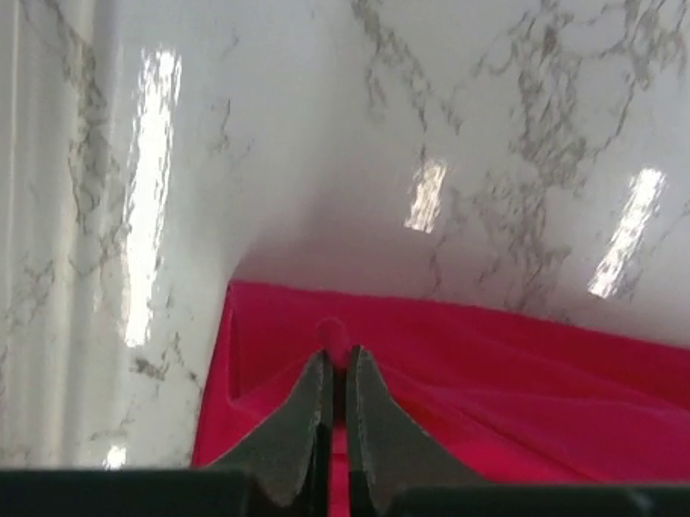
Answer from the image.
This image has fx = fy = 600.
> Compute the depth difference, the spot at (x=665, y=216) minus the spot at (x=192, y=73). Answer in millimeters.
The distance from the camera to the spot at (x=665, y=216) exceeds that to the spot at (x=192, y=73) by 37 mm.
> The spot at (x=625, y=278) — depth in millimeters?
The z-distance from the camera to the spot at (x=625, y=278) is 243 mm.
> What is the depth value of the spot at (x=512, y=271) in millimeters?
From the look of it, the spot at (x=512, y=271) is 236 mm from the camera.
> What's the z-distance of the spot at (x=356, y=292) from the camera in millimeters?
The z-distance from the camera to the spot at (x=356, y=292) is 233 mm.
> Camera distance of the spot at (x=130, y=348) in millimeters?
The distance between the lens and the spot at (x=130, y=348) is 231 mm.
> Give the depth of the spot at (x=672, y=123) relative to the camera. Answer in millimeters.
The distance between the camera and the spot at (x=672, y=123) comes out to 220 mm.
